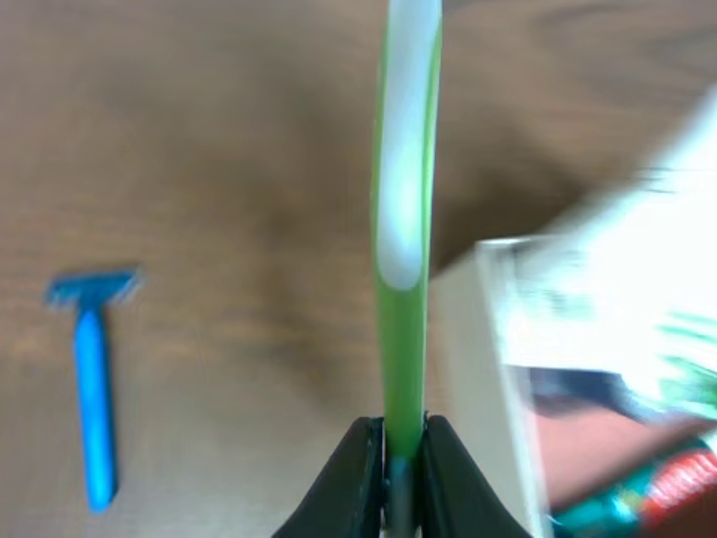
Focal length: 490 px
- What's the distance to the point at (182, 251) from the camera position (metres)?
- Estimated at 0.284m.
- What's the distance to the point at (360, 505) from the camera position (metres)?
- Estimated at 0.062m.
- What's the distance to the point at (93, 120) from the camera position (metres)?
- Estimated at 0.294m.
- What's the distance to the point at (498, 396) from the camera position (metres)?
- Estimated at 0.214m.
